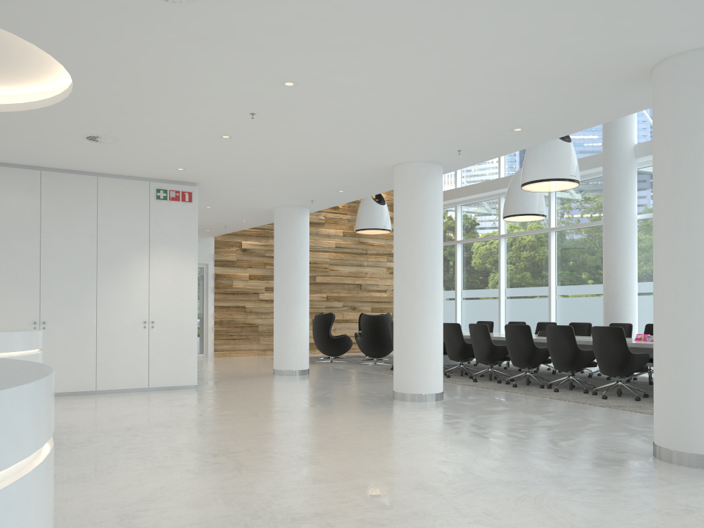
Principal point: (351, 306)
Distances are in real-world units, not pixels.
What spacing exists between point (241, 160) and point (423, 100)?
3050mm

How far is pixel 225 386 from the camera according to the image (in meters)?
9.51

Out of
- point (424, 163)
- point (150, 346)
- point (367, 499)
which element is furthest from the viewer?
point (150, 346)

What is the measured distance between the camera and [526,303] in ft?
50.7

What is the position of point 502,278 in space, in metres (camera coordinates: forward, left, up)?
(15.99, -3.96, 0.72)

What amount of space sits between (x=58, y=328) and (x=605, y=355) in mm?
7356

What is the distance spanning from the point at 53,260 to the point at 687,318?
7546 millimetres

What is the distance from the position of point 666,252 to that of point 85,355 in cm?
724

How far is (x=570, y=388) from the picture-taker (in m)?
8.86

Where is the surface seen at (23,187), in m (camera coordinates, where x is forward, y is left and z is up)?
(8.09, 4.35, 1.58)

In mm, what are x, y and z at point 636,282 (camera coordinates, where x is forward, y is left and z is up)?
(12406, -5799, 475)

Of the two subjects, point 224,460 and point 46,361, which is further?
point 46,361

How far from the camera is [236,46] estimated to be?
4.49 m

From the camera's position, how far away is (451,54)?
4.63 m

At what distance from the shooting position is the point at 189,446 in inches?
204

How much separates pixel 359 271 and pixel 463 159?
398 inches

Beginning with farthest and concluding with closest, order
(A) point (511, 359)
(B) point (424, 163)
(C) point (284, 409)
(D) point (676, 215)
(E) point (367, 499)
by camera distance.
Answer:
(A) point (511, 359), (B) point (424, 163), (C) point (284, 409), (D) point (676, 215), (E) point (367, 499)

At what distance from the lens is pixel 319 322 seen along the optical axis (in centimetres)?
1373

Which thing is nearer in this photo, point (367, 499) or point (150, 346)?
point (367, 499)

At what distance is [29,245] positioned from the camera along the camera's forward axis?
8109 mm

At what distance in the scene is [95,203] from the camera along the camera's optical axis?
851 cm

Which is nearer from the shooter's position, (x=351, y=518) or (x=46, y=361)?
(x=351, y=518)

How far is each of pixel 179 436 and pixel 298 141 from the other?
351 cm
